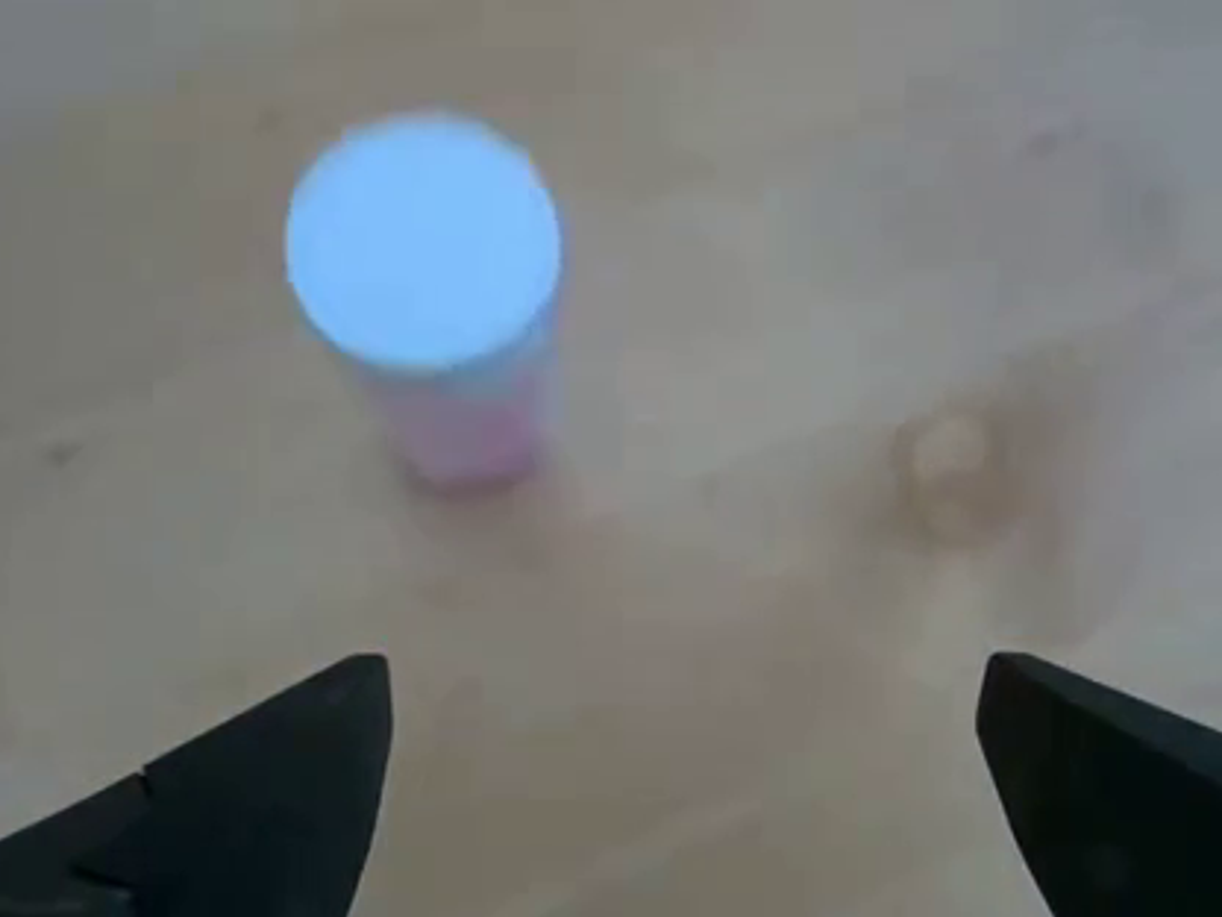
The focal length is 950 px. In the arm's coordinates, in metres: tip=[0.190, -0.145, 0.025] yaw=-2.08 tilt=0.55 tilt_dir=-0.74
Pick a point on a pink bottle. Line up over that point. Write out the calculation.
Pink bottle: pixel (421, 245)
Spot straight below the gripper: (614, 707)
Gap right in the image ≈ -0.029 m
Gap up in the image ≈ 0.043 m
Image right, in the arm's axes = (cos(yaw), sin(yaw)) = (cos(-2.08), sin(-2.08)) = (-0.487, -0.873)
Image up, in the arm's axes = (-sin(yaw), cos(yaw)) = (0.873, -0.487)
Move = gap right × image right + gap up × image up = -0.029 × (-0.487, -0.873) + 0.043 × (0.873, -0.487) = (0.052, 0.004) m
Target = tip + move = (0.190, -0.145) + (0.052, 0.004) = (0.242, -0.141) m
Length of the move = √(0.052² + 0.004²) = 0.052 m
Lined up already (within 0.02 m)? 0.052 ≥ 0.02, so no
